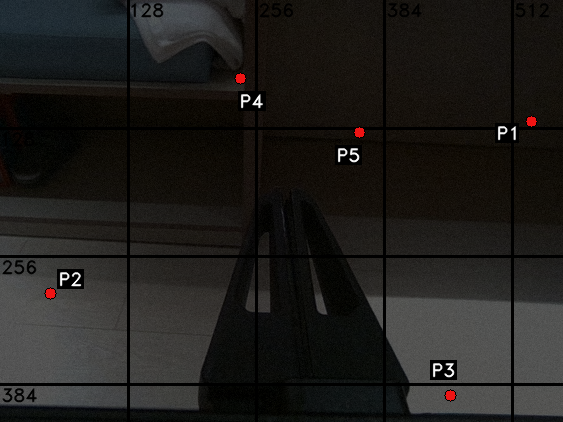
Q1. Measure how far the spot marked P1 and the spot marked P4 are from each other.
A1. 107.4 cm

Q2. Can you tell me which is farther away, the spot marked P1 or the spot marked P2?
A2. the spot marked P1

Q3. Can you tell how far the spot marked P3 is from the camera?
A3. 75.1 cm

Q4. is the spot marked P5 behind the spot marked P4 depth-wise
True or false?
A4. true

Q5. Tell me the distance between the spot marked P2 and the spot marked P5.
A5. 104.4 cm

